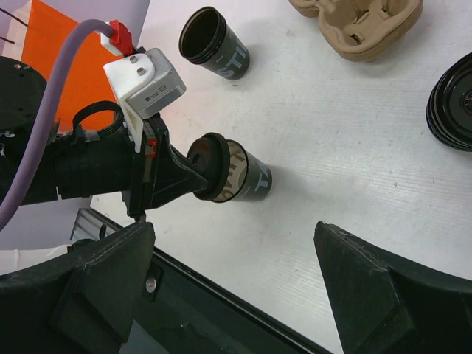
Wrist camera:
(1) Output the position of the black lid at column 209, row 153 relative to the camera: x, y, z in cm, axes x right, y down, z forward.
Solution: (-3.1, -2.8, 35.6)
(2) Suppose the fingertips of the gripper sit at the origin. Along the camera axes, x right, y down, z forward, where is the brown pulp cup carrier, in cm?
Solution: (17.3, -22.1, 24.1)
